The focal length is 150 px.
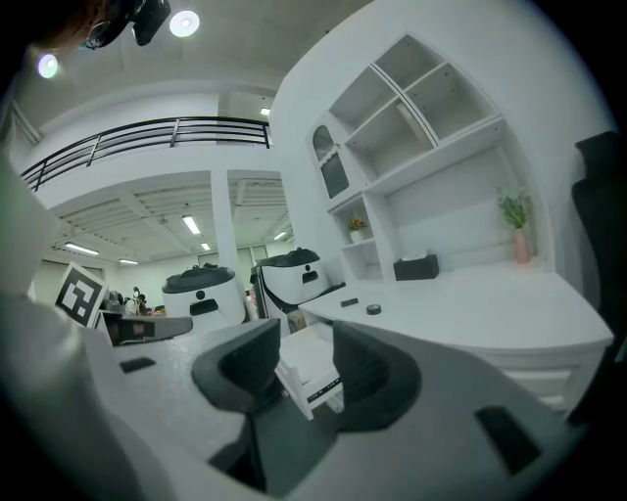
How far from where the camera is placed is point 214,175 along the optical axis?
155.1 centimetres

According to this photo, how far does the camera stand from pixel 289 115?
1.565 meters

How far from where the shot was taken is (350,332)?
8.1 cm

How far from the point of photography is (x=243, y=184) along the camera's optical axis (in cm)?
227.7

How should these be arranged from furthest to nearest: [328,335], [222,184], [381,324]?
[222,184]
[328,335]
[381,324]

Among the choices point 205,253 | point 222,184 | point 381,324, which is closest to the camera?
point 381,324

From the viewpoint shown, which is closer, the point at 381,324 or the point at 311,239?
the point at 381,324

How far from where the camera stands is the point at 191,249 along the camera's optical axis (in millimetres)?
4261

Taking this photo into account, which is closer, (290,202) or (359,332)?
(359,332)

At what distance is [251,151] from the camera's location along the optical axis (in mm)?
1864

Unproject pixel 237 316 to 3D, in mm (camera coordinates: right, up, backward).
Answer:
(-435, -425, -845)

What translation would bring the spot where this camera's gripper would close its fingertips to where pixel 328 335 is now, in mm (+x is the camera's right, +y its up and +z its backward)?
(116, -359, -544)

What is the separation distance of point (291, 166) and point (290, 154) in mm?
175

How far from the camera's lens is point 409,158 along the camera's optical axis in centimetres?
64.2

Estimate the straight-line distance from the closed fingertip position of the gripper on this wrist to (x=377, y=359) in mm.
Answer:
65

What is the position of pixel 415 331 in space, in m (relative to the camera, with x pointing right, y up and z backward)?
(0.260, -0.193, -0.276)

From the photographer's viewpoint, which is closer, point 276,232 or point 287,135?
point 287,135

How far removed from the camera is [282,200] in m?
3.509

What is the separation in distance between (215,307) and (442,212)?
53.26 inches

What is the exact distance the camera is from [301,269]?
1.139 metres

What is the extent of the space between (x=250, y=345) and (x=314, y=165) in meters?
1.116

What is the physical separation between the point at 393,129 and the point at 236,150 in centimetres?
199.5

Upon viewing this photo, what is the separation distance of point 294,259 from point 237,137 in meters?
2.385

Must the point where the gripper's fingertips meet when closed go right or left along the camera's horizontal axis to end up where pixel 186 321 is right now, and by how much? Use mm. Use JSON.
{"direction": "left", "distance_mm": 171}

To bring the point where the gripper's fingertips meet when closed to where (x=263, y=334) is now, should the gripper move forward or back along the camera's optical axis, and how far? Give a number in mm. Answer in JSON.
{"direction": "back", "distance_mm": 26}

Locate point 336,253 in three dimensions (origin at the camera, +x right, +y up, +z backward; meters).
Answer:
(0.279, -0.038, -1.337)

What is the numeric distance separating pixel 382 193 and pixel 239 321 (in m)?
1.175
